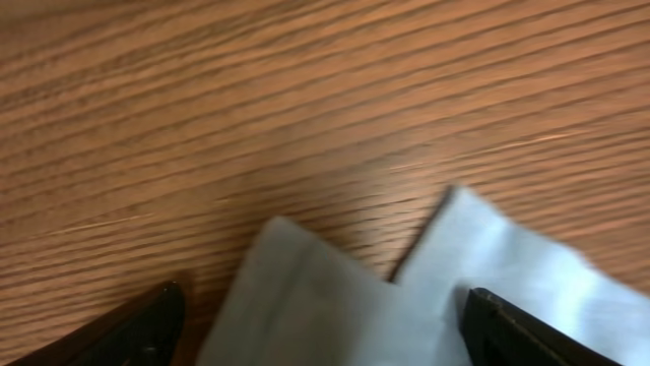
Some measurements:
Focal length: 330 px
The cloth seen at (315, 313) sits 1 cm from the gripper's fingertips.
